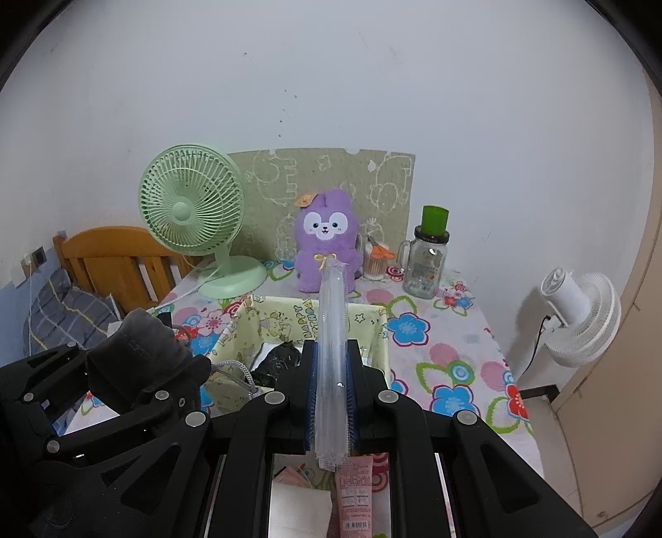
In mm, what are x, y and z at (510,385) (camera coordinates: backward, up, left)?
(-314, -166, -295)

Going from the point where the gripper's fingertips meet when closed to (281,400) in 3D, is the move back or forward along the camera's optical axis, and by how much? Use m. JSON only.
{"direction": "back", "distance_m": 0.054}

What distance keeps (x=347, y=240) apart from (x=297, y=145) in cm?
24.9

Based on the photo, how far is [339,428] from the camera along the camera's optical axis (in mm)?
93

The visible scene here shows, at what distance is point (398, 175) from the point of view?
1.731 feet

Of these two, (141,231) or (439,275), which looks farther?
(141,231)

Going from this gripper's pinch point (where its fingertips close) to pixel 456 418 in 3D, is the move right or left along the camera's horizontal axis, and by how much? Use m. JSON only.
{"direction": "right", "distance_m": 0.036}

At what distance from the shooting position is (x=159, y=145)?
1.673ft

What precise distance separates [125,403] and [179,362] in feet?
0.134

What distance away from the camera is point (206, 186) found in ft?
1.174

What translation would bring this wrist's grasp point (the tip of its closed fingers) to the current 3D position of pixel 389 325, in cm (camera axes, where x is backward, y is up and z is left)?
(-32.1, -4.0, -10.8)

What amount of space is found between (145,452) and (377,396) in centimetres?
7.2

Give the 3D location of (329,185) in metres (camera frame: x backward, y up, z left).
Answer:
(-0.558, 0.226, -0.001)

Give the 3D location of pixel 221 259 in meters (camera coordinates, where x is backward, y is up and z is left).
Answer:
(-0.539, 0.054, 0.244)

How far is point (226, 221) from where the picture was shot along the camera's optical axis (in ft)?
1.354

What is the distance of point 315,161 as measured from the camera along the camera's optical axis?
1.740 ft

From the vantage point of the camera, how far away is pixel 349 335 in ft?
1.186

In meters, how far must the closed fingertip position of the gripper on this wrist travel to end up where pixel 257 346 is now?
0.278

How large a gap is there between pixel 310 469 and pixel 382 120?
24.65 inches

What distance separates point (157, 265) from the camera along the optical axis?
682 mm

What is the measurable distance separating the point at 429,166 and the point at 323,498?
621mm

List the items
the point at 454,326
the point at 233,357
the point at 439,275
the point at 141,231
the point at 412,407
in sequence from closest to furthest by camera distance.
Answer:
the point at 412,407 → the point at 233,357 → the point at 454,326 → the point at 439,275 → the point at 141,231

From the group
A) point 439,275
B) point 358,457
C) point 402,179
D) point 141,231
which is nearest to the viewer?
point 358,457

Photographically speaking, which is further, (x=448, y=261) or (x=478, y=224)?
(x=448, y=261)

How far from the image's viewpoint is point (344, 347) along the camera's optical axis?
4.35 inches

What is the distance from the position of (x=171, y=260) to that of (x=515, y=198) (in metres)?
1.008
